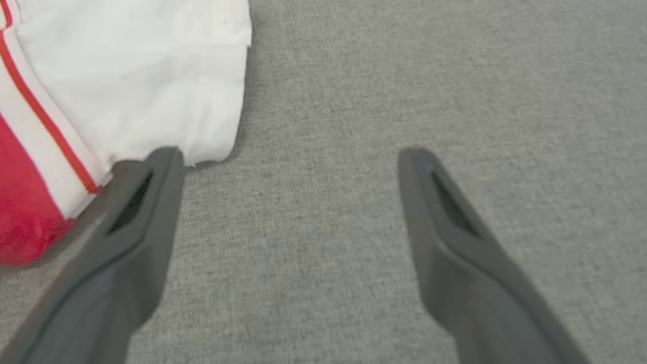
Estimate the real-world distance between the spot at <122, 139> and the spot at <117, 4>.
[a] 0.259 m
[b] 0.489 m
[c] 0.073 m
[d] 0.138 m
c
The spot at <117, 4> — depth?
[a] 0.107 m
[b] 0.226 m
[c] 0.478 m
b
Report the depth value at the spot at <23, 137>.
[a] 1.867 m
[b] 0.184 m
[c] 0.862 m
[d] 0.398 m
b
